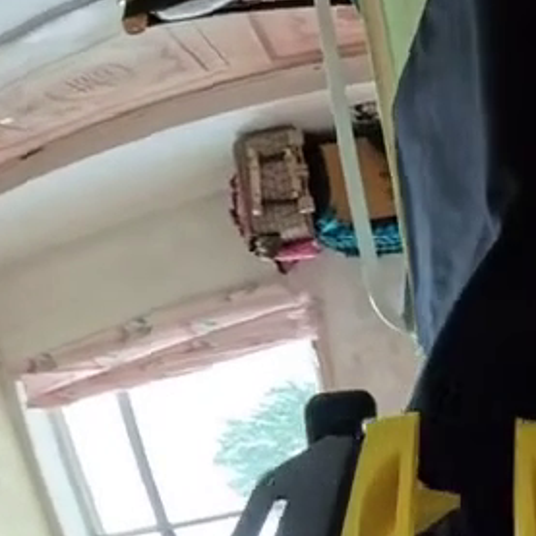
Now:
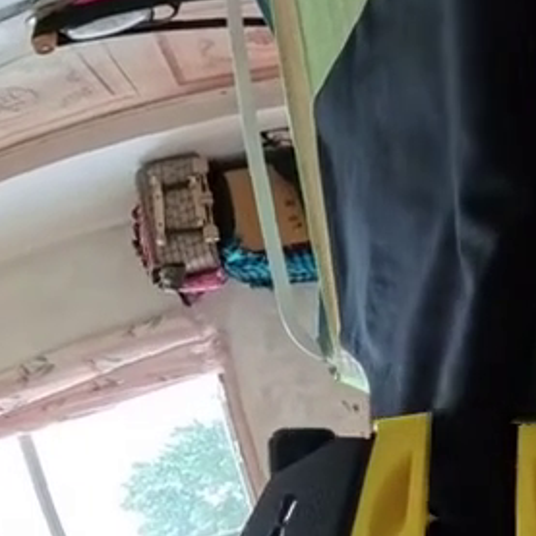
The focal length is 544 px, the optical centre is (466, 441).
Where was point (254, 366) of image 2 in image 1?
[346, 334]
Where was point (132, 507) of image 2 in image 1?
[224, 463]
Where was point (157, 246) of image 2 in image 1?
[254, 216]
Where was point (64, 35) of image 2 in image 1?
[154, 16]
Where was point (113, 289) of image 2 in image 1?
[211, 255]
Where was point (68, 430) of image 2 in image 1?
[164, 388]
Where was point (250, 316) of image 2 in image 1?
[343, 285]
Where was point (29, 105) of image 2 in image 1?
[124, 81]
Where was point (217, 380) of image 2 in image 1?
[310, 345]
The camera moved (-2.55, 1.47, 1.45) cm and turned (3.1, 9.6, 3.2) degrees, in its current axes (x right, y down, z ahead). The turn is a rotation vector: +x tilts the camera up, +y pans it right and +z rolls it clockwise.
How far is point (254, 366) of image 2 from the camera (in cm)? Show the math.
Same point in image 1: (346, 334)
Lens distortion: too large to triangulate
Depth by eye ≈ 296.5 cm
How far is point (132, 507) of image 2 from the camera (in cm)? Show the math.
Same point in image 1: (224, 463)
Lens distortion: too large to triangulate
Depth by eye ≈ 307.5 cm
